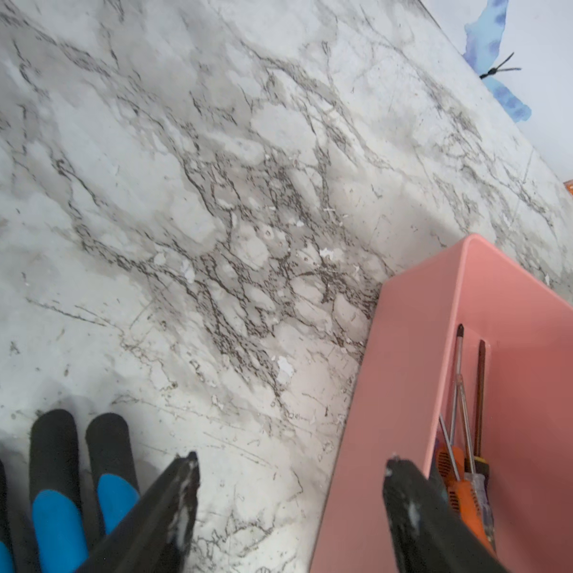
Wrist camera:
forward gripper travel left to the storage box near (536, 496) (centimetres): 8.0
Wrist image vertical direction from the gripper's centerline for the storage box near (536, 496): down
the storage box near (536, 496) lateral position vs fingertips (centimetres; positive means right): 17.4
